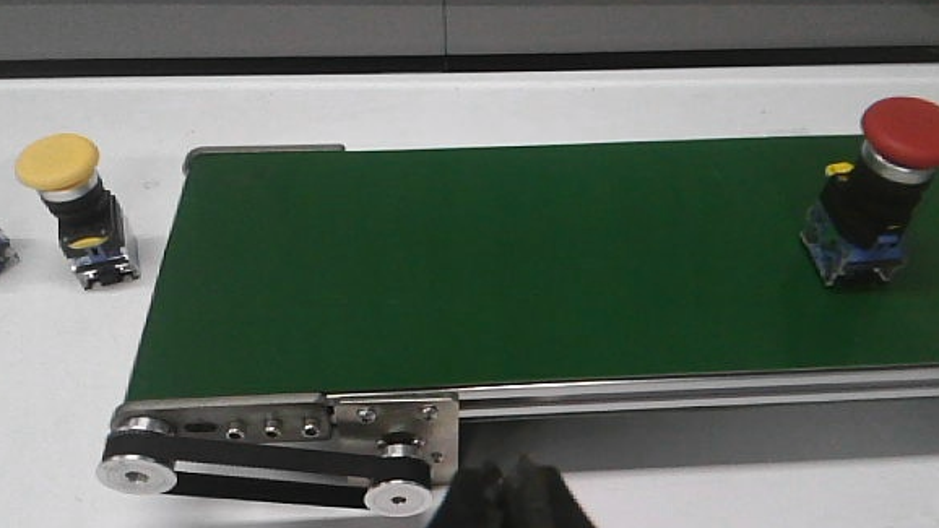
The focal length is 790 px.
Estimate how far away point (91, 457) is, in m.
0.37
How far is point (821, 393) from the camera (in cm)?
33.2
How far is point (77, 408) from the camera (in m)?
0.39
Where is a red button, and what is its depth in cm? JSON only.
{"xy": [917, 134], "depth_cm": 30.2}
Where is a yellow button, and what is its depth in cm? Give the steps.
Position in the image: (60, 161)
Opposite edges: (17, 162), (96, 162)
Size in pixels = 96 - 17 = 79 px
Real size ≈ 3.7 cm
Distance from the camera = focal length · real size / size in pixels = 790 · 3.7 / 79 = 37.0 cm
